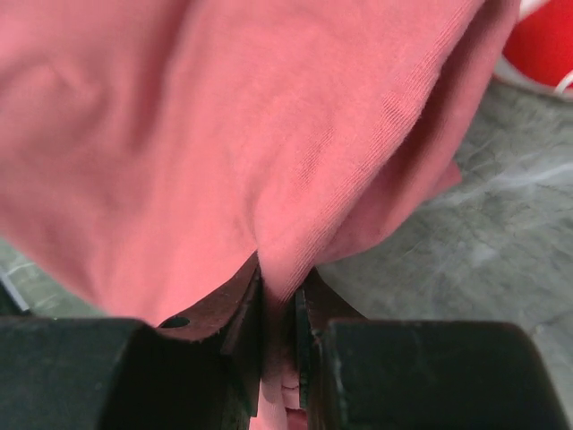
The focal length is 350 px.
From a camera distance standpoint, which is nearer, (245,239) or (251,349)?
(251,349)

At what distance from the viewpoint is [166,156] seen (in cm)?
20.6

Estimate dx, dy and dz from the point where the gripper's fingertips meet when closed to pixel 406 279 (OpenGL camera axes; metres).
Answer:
(0.061, -0.014, -0.023)

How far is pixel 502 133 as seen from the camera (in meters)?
0.140

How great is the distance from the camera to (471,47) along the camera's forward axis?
111 millimetres

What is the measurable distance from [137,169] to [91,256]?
0.072 metres

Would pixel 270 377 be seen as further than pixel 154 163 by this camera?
No

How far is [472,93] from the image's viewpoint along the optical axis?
0.117m

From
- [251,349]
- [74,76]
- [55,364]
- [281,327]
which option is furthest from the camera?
[74,76]

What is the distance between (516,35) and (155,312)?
0.229 m

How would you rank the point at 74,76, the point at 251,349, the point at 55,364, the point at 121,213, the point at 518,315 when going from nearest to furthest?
the point at 55,364
the point at 251,349
the point at 518,315
the point at 74,76
the point at 121,213

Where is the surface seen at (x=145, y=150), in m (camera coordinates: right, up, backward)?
(-0.088, 0.038, -0.209)

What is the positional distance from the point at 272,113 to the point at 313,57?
0.093 ft

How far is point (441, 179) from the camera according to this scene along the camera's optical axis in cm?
15.0

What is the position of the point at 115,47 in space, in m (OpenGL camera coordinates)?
(-0.093, 0.086, -0.181)

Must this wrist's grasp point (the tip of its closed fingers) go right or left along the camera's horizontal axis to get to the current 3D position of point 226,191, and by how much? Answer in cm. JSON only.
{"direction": "left", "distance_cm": 3.0}

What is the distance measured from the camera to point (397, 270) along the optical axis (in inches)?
6.84

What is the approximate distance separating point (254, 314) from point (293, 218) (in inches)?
1.33

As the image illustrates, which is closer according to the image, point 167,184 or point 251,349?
point 251,349

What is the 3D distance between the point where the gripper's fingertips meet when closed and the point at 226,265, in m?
0.051

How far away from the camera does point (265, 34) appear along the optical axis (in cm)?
15.4

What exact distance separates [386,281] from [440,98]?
0.309 feet

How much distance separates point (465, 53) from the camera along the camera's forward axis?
112mm

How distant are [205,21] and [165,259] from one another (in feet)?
0.442

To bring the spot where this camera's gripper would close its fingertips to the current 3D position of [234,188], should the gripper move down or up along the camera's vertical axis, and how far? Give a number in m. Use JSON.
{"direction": "up", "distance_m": 0.031}

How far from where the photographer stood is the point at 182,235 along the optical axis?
0.209 m

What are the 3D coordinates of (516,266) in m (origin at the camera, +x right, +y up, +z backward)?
(0.095, -0.023, -0.148)
